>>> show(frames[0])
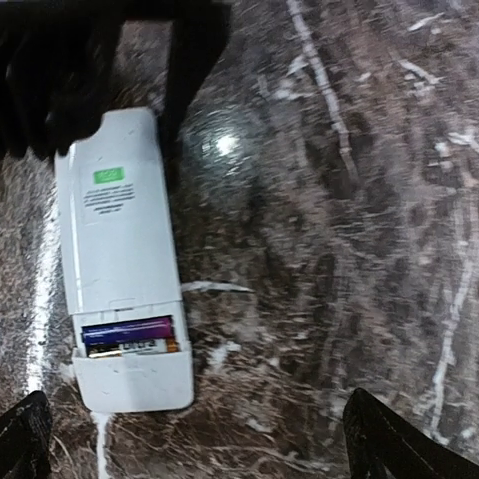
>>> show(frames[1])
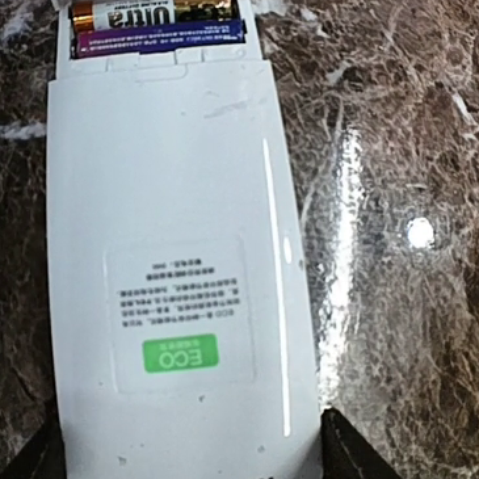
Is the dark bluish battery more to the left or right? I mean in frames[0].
left
